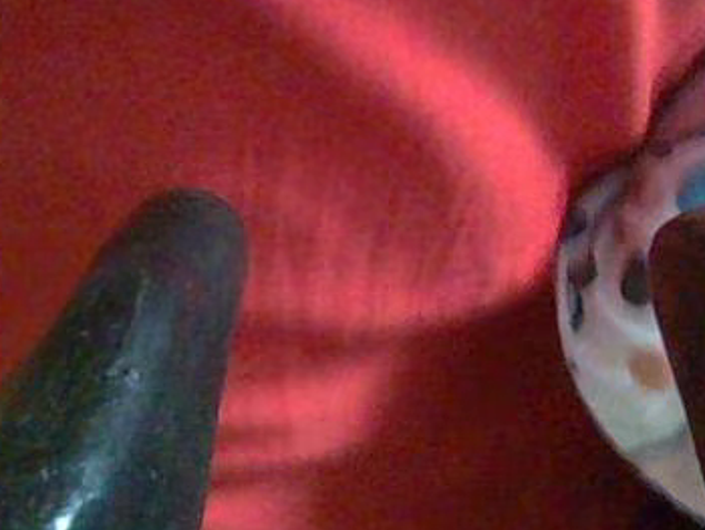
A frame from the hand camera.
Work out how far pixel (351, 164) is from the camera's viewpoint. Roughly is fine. 18 centimeters
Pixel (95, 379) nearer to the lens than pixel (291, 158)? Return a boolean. true
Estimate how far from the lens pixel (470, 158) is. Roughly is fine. 21 centimeters
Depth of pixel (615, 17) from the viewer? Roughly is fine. 19 centimeters
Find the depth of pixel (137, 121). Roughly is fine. 15 centimeters
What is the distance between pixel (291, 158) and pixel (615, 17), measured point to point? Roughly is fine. 9 centimeters
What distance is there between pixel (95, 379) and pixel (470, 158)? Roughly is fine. 16 centimeters
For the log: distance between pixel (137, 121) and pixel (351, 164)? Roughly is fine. 5 centimeters
